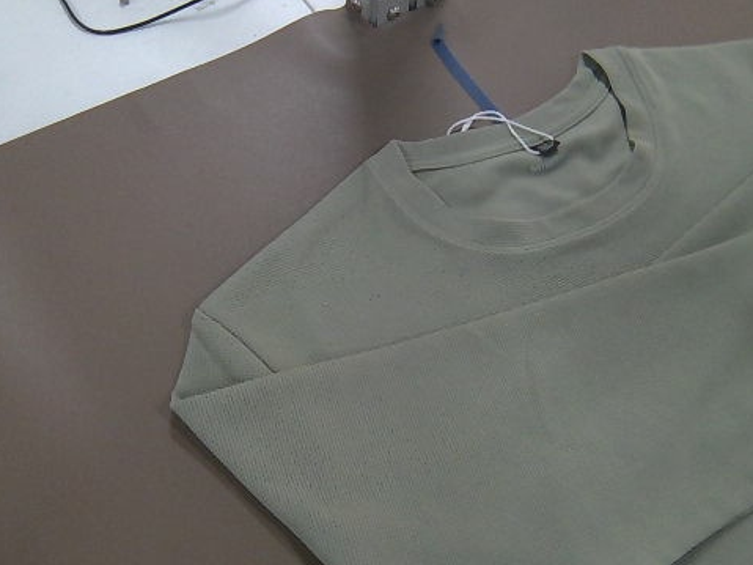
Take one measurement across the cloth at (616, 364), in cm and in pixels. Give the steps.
Real size ≈ 27.9 cm
Edges: (448, 137), (733, 521)
Size in pixels = √((733 − 448)² + (521 − 137)²) = 478 px
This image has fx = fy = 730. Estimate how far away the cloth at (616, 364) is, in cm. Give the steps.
Distance from the camera = focal length × real size ÷ size in pixels = 730 × 27.9 ÷ 478 = 42.6 cm
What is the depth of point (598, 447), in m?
0.39
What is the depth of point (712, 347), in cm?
41.4
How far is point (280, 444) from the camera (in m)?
0.38
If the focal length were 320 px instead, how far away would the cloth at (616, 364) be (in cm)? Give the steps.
Distance from the camera = focal length × real size ÷ size in pixels = 320 × 27.9 ÷ 478 = 18.7 cm
